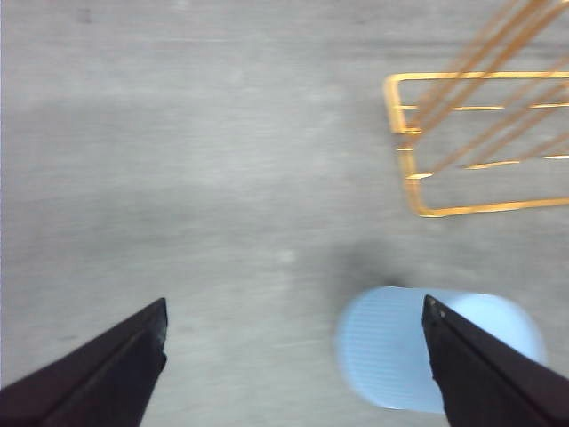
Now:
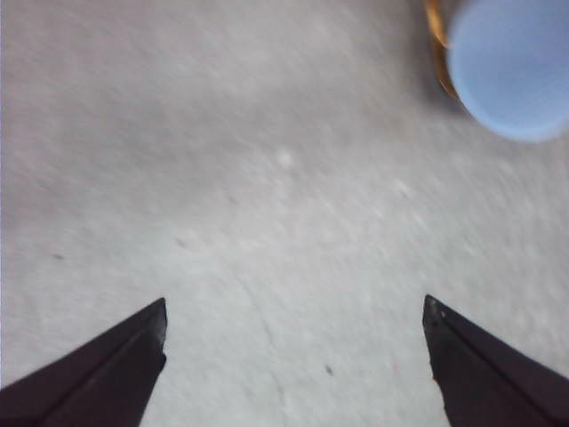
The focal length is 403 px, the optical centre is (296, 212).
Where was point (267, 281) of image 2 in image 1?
[263, 367]
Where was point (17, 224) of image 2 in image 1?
[41, 302]
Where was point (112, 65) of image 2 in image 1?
[150, 174]
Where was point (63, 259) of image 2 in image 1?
[78, 337]
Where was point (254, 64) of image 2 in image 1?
[264, 181]
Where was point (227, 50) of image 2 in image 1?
[243, 169]
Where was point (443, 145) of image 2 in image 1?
[413, 253]
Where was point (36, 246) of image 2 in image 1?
[55, 324]
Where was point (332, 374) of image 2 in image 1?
out of view
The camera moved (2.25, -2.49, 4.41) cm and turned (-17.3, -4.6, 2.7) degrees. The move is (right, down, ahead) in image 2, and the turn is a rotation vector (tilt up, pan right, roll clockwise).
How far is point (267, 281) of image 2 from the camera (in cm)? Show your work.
Match in image 1: (263, 367)
Lens distortion: small
Without the rotation = (263, 367) rotated by (17.3, 4.6, -2.7) degrees = (301, 239)
Disparity in y = 239 - 281 = -42 px
Pixels from centre = 239 - 212 = 27 px
Depth = (focal length * move down - pixels from centre * move ahead) / disparity = (403 * (-2.49) - 27 * 4.41) / (-42) = (-1003.47 - 119.07) / (-42) = -1122.54 / (-42) = 26.7 cm
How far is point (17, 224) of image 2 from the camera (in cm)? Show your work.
Match in image 1: (41, 302)
Lens distortion: small
Without the rotation = (41, 302) rotated by (17.3, 4.6, -2.7) degrees = (91, 188)
Disparity in x = 91 - 17 = 74 px
Pixels from centre = 91 - 296 = -205 px
Depth = (focal length * move right - pixels from centre * move ahead) / disparity = (403 * 2.25 - (-205) * 4.41) / 74 = (906.75 - (-904.05)) / 74 = 1810.8 / 74 = 24.5 cm
